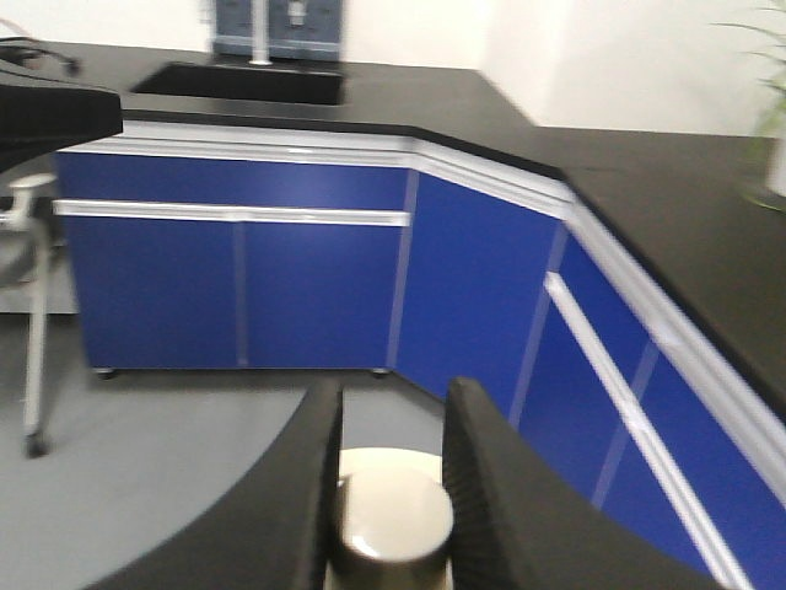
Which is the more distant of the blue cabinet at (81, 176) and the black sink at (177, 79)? the black sink
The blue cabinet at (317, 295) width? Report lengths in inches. 14.2 inches
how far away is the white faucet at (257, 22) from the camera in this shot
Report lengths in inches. 68.0 inches
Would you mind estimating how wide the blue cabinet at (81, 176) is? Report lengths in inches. 3.9 inches
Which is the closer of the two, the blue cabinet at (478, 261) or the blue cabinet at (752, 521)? the blue cabinet at (752, 521)
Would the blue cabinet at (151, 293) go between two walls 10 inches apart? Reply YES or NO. NO
